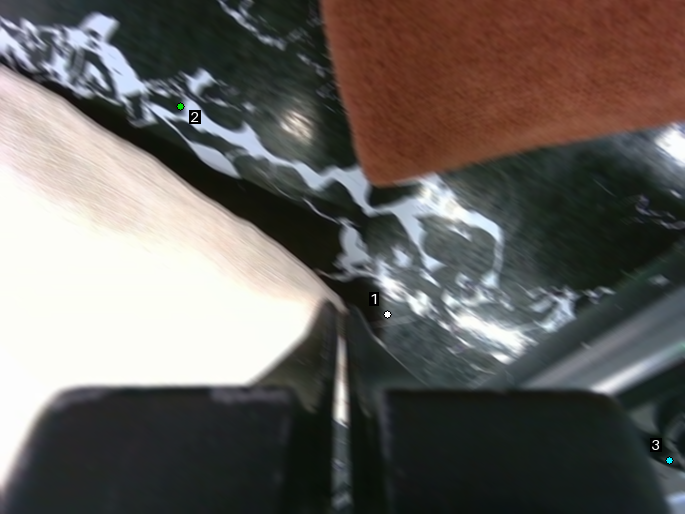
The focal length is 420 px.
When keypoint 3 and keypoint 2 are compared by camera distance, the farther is keypoint 3.
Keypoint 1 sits 0.17 metres from the camera.
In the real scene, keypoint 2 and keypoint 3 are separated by 0.26 metres, point to point.
